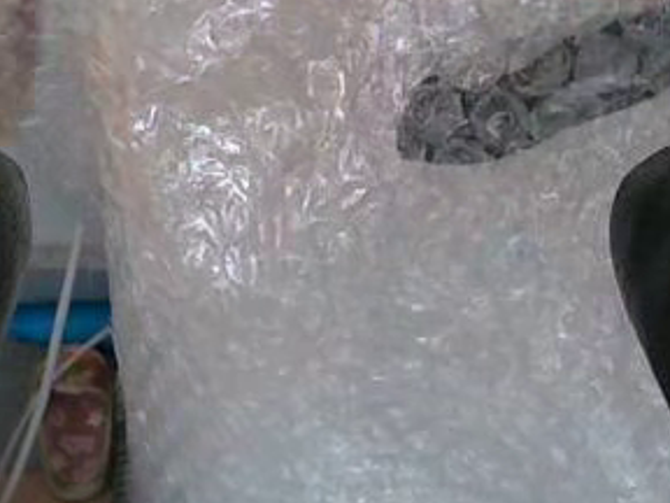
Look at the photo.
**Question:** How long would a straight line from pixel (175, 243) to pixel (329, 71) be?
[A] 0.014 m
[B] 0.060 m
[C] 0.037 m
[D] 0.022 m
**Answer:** B

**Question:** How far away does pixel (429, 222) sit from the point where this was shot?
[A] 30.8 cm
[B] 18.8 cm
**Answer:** B

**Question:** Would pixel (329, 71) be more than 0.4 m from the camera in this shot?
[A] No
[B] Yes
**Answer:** A

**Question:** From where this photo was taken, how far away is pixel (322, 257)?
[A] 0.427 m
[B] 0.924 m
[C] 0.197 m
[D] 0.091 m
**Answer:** C

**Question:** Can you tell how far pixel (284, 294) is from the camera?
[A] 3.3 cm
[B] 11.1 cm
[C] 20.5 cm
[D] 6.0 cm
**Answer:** C

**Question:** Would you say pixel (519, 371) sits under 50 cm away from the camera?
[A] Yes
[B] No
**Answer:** A

